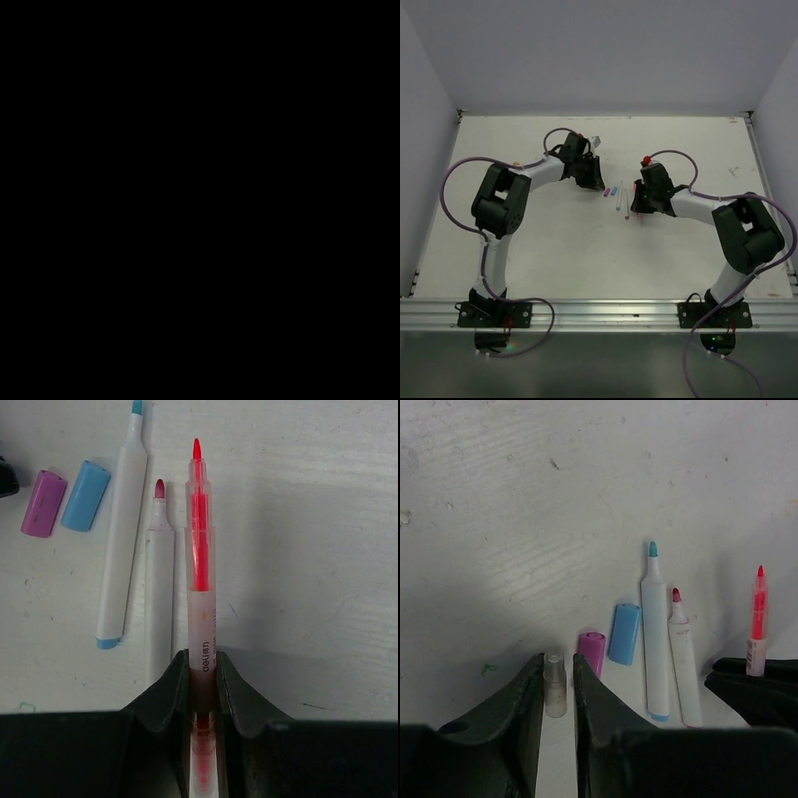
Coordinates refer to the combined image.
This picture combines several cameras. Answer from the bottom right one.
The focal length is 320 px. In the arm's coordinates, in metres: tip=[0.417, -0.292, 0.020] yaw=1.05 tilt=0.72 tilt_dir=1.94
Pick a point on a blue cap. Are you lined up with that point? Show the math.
Blue cap: at (625, 634)
Where the gripper would land if lowered vertically: (560, 652)
Gap right in the picture ≈ 0.036 m
Gap up in the picture ≈ 0.002 m
Picture right, in the arm's axes = (cos(yaw), sin(yaw)) = (cos(1.05), sin(1.05)) = (0.498, 0.867)
Picture up, in the arm's axes = (-sin(yaw), cos(yaw)) = (-0.867, 0.498)
Move = gap right × picture right + gap up × picture up = 0.036 × (0.498, 0.867) + 0.002 × (-0.867, 0.498) = (0.016, 0.032) m
Target = tip + move = (0.417, -0.292) + (0.016, 0.032) = (0.433, -0.260) m
Distance to move = √(0.016² + 0.032²) = 0.036 m
Lined up (within 0.02 m)? 0.036 ≥ 0.02, so no
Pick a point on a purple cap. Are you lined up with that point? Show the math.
Purple cap: at (591, 651)
Where the gripper would land if lowered vertically: (560, 652)
Gap right in the picture ≈ 0.017 m
Gap up in the picture ≈ -0.003 m
Picture right, in the arm's axes = (cos(yaw), sin(yaw)) = (cos(1.05), sin(1.05)) = (0.498, 0.867)
Picture up, in the arm's axes = (-sin(yaw), cos(yaw)) = (-0.867, 0.498)
Move = gap right × picture right + gap up × picture up = 0.017 × (0.498, 0.867) + (-0.003) × (-0.867, 0.498) = (0.011, 0.013) m
Target = tip + move = (0.417, -0.292) + (0.011, 0.013) = (0.428, -0.279) m
Distance to move = √(0.011² + 0.013²) = 0.017 m
Lined up (within 0.02 m)? 0.017 < 0.02, so yes
